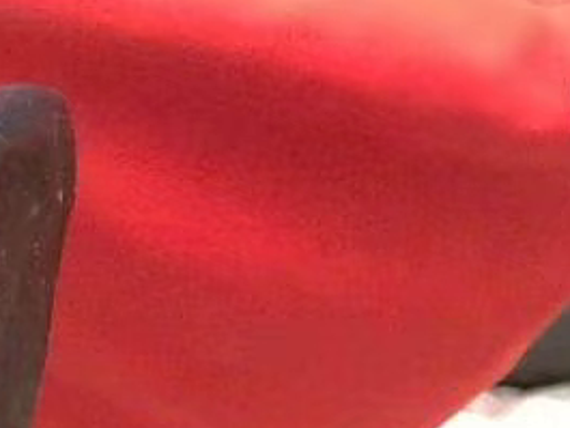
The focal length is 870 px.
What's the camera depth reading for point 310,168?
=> Approximately 14 centimeters.
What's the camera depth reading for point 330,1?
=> Approximately 13 centimeters.
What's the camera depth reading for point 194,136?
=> Approximately 13 centimeters.
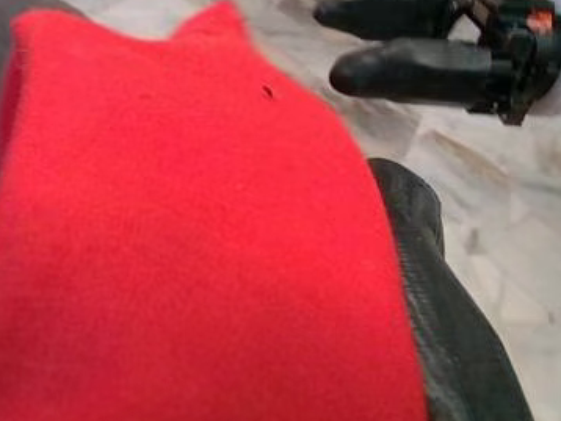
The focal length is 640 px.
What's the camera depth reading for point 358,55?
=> Approximately 28 centimeters.
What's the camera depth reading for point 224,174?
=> Approximately 6 centimeters.
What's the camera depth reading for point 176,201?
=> Approximately 6 centimeters.
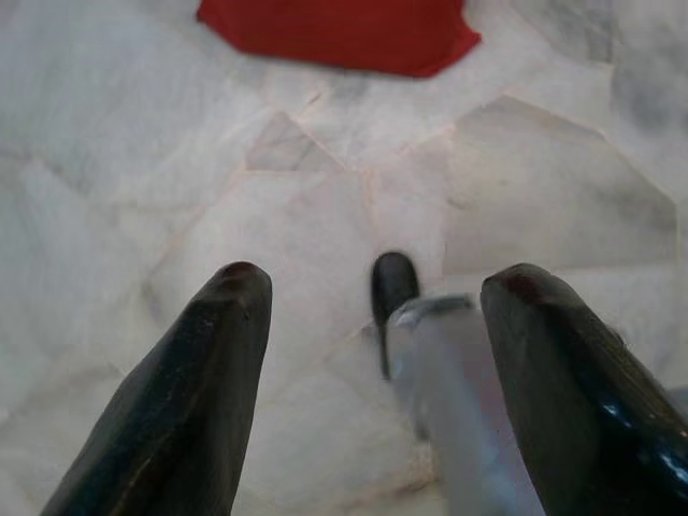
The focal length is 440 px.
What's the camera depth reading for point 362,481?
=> Approximately 66 centimeters.
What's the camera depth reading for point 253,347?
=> Approximately 8 centimeters.
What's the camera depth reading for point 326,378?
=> Approximately 65 centimeters.
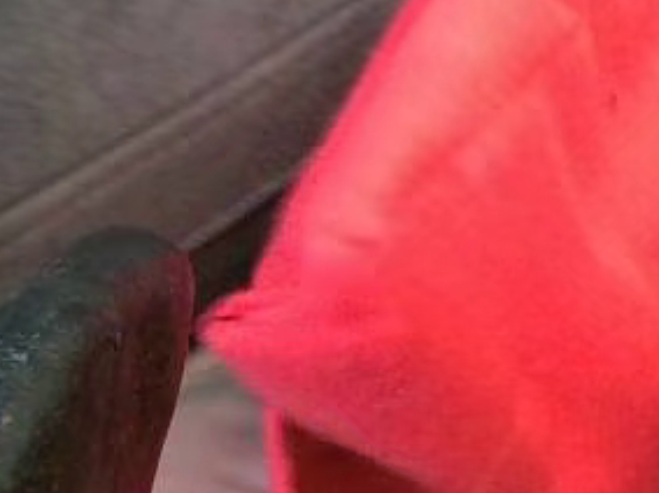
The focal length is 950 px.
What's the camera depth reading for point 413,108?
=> Approximately 9 centimeters.
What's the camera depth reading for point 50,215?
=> Approximately 19 centimeters.
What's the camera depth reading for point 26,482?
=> Approximately 6 centimeters.
